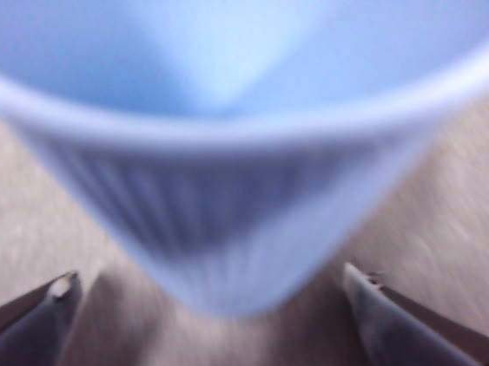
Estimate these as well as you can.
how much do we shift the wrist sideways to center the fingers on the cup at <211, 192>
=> 0.2 centimeters to the left
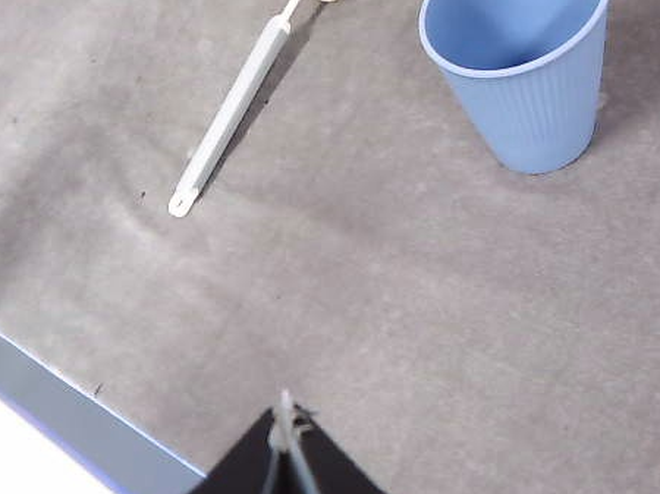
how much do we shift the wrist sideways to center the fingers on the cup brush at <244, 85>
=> 3.1 centimeters to the left
